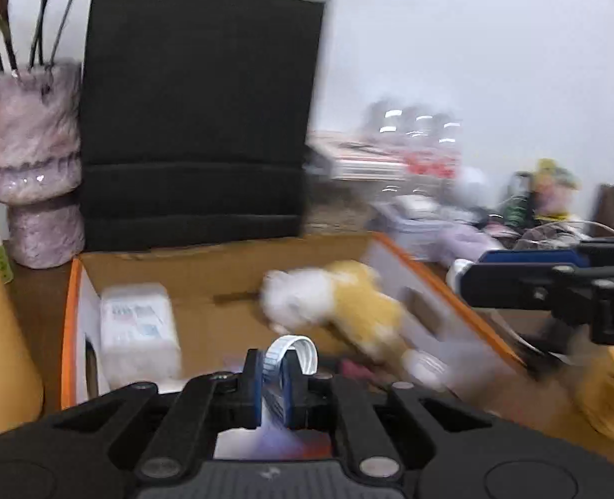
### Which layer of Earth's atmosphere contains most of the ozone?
The stratosphere

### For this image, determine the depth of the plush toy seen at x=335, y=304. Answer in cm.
34.8 cm

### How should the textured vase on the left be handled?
Gently, keeping it upright.

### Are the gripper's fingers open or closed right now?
The two fingers look nearly closed, with a curled white strip showing between them.

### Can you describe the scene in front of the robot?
An open cardboard box with orange edges sits on a brown surface, holding a few items. Behind it are a large black panel, a textured vase and some clutter against a pale wall. Dark gripper parts fill the bottom of the view.

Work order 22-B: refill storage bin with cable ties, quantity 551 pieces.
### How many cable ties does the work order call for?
551 pieces

